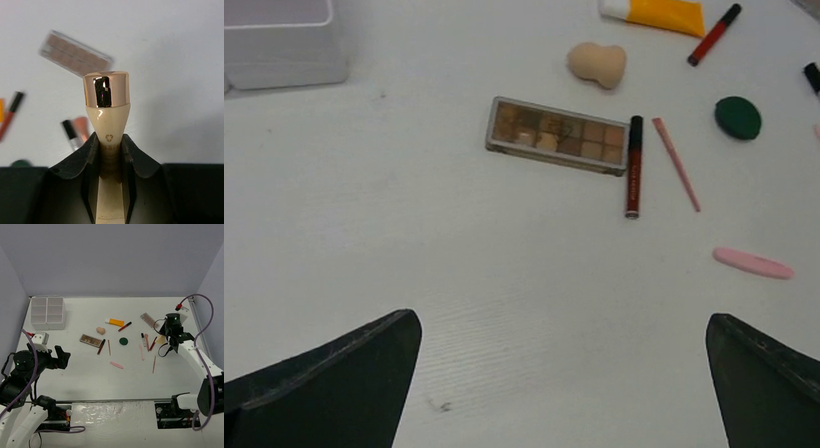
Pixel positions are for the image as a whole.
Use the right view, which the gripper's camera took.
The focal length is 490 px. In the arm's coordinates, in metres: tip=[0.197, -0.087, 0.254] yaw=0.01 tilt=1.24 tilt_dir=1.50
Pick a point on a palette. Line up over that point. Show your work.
Palette: at (556, 134)
Spot straight below the gripper: (502, 392)
Offset right in the picture ≈ 0.036 m
Offset up in the picture ≈ 0.227 m
Picture right, in the arm's axes = (cos(yaw), sin(yaw)) = (cos(0.01), sin(0.01)) = (1.000, 0.010)
Picture up, in the arm's axes = (-sin(yaw), cos(yaw)) = (-0.010, 1.000)
Move = offset right × picture right + offset up × picture up = 0.036 × (1.000, 0.010) + 0.227 × (-0.010, 1.000) = (0.034, 0.227) m
Goal = tip + move = (0.197, -0.087) + (0.034, 0.227) = (0.231, 0.140) m
Length of the move = √(0.034² + 0.227²) = 0.230 m
Lined up already (within 0.02 m)? 0.230 ≥ 0.02, so no
